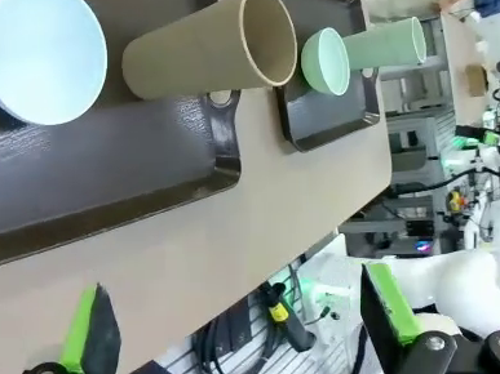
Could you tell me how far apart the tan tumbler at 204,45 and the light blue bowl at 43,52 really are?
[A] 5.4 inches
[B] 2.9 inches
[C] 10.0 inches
[A]
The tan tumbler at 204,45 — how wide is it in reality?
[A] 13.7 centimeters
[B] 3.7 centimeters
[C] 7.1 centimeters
[C]
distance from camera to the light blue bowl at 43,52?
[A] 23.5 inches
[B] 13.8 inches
[B]
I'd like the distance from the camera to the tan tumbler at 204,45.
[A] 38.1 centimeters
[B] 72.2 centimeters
[A]
